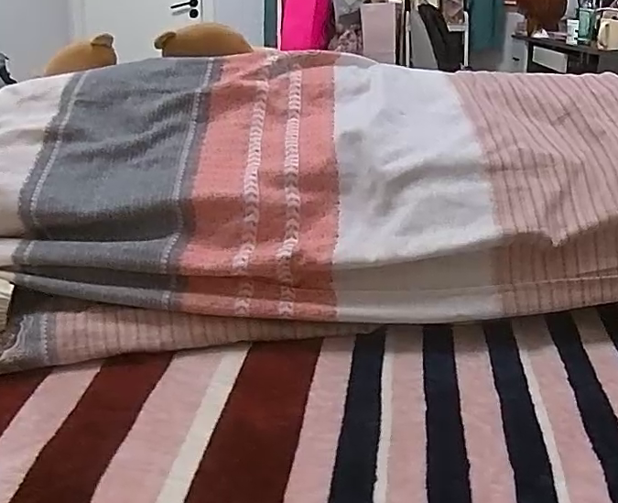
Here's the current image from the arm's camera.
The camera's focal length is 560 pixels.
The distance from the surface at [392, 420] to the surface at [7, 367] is 0.410 metres.
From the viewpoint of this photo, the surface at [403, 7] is 2.527 metres away.
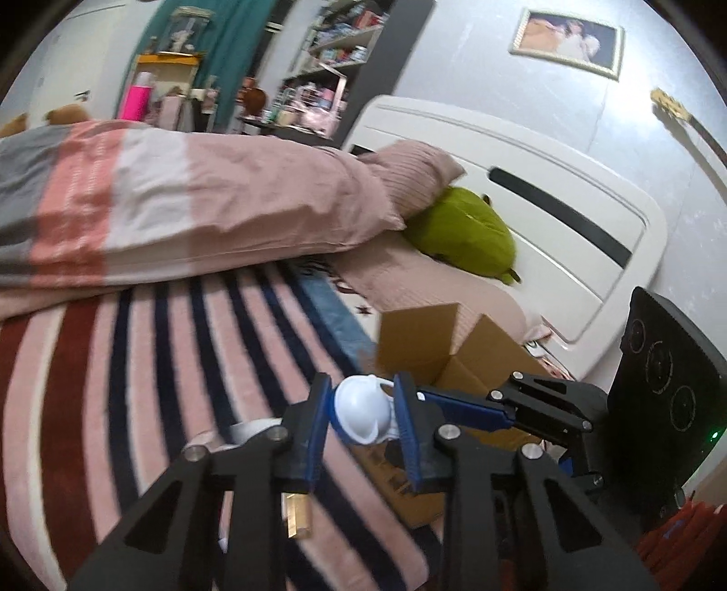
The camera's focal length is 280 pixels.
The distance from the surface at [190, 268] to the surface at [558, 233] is 0.895 metres.
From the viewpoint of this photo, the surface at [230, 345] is 0.373 metres away.
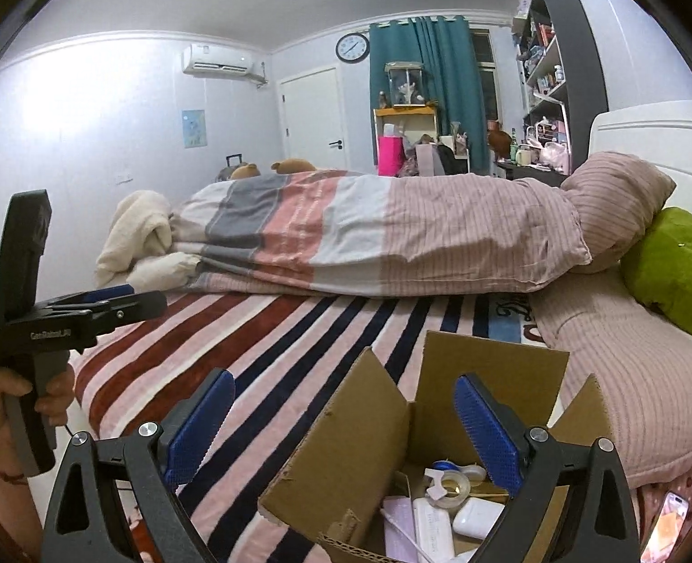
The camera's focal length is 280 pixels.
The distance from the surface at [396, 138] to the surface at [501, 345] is 2.648 metres.
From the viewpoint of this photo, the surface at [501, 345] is 0.192 metres away.
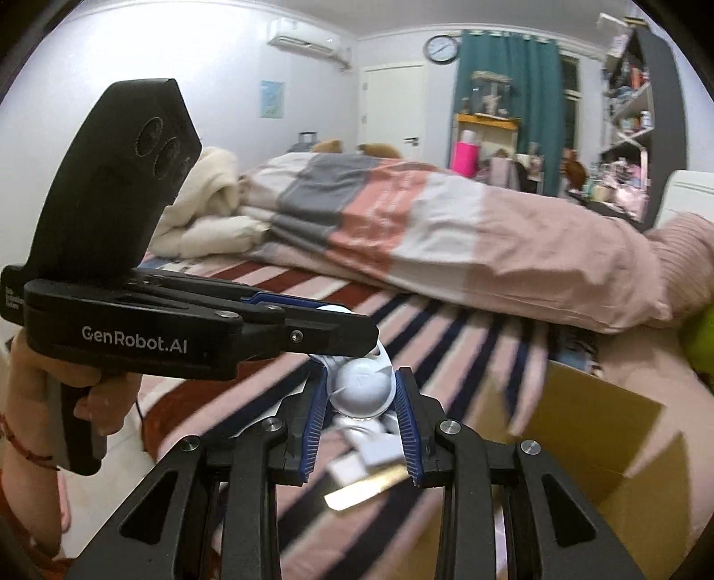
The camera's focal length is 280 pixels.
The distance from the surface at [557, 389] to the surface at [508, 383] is 0.231 metres.
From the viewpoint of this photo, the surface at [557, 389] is 0.161 metres away.
